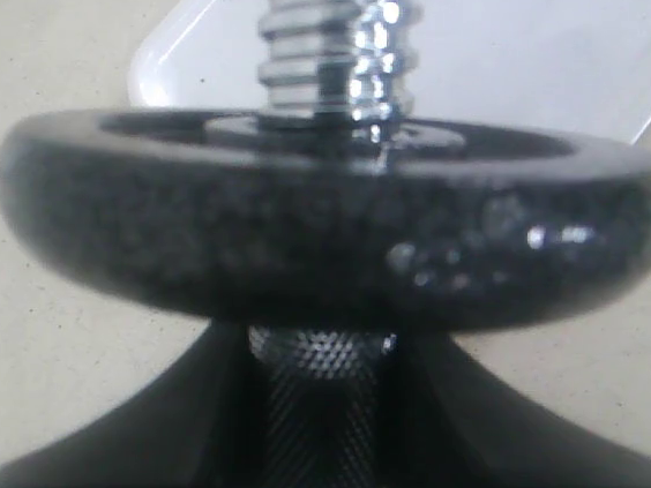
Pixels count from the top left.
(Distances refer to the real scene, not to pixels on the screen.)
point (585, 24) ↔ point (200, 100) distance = 179 mm
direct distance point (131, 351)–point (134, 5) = 194 mm
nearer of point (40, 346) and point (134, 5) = Point (40, 346)
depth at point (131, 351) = 250 mm
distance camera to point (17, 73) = 317 mm
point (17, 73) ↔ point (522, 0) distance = 271 mm
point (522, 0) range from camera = 260 mm
